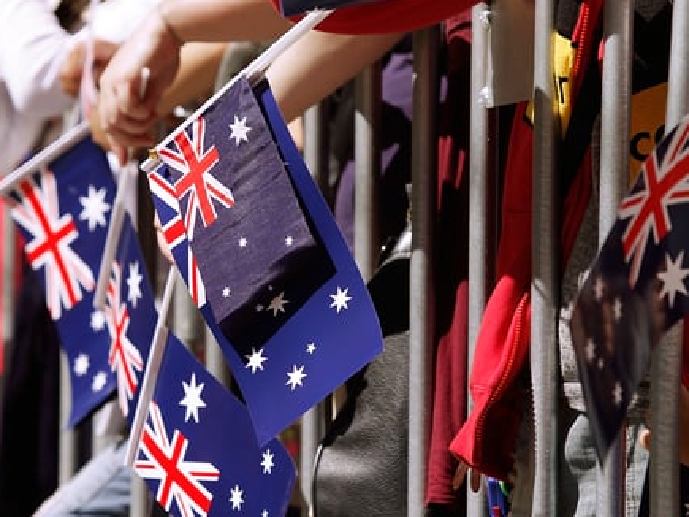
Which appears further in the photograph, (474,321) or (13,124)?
(13,124)

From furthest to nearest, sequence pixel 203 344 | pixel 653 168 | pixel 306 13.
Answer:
pixel 203 344
pixel 306 13
pixel 653 168

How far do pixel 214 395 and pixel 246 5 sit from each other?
553 mm

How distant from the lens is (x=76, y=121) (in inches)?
299

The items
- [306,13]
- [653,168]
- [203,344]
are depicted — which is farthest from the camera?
[203,344]

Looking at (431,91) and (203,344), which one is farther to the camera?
(203,344)

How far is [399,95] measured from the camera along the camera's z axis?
6.26 meters

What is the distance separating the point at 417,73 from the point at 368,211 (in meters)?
0.31

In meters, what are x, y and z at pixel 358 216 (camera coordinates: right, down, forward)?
(0.02, -0.06, 6.13)

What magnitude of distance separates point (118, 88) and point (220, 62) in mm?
547

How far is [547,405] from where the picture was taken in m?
5.21

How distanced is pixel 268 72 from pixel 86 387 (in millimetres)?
1195

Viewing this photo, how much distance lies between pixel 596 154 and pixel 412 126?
2.46ft

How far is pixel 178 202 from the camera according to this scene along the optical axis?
19.1ft

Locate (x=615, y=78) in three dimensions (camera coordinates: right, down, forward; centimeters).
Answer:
(32, -21, 495)

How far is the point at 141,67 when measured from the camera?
246 inches

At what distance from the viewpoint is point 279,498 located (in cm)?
578

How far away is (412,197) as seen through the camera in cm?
579

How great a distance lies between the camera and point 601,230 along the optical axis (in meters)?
5.04

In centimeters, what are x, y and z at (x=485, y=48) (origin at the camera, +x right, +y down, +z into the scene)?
(18, -27, 553)

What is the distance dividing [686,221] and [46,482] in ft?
11.6

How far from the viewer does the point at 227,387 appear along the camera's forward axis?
21.3 ft
